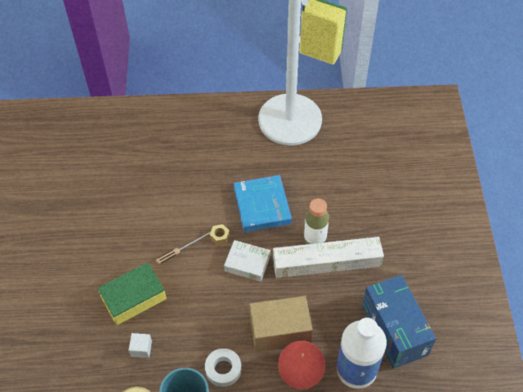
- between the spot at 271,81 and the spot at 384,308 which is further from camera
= spot at 271,81
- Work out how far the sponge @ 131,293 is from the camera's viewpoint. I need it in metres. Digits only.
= 1.37
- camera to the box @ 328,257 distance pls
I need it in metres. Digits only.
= 1.41
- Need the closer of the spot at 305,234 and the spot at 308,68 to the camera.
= spot at 305,234
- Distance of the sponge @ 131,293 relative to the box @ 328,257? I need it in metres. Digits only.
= 0.36
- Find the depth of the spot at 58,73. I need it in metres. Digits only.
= 2.90
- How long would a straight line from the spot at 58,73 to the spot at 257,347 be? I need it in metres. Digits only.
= 1.88
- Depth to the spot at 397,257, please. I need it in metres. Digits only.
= 1.45
